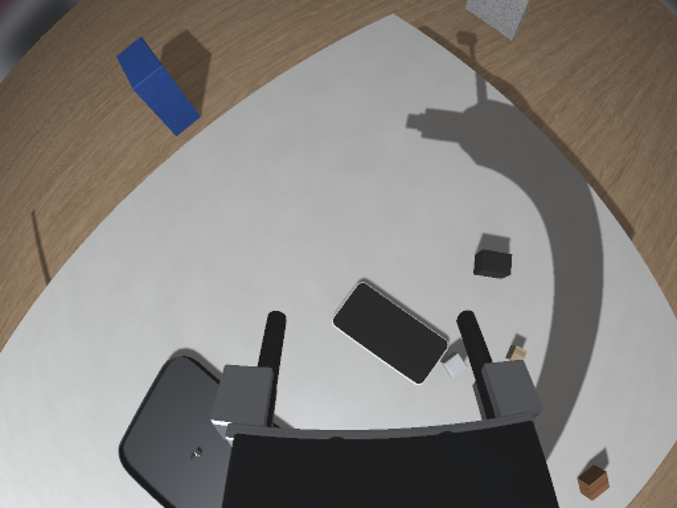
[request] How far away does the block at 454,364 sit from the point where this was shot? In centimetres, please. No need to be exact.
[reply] 39
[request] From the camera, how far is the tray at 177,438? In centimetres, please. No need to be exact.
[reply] 41
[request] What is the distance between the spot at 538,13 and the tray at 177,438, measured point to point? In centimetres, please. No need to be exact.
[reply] 262
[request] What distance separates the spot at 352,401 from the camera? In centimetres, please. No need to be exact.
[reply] 41
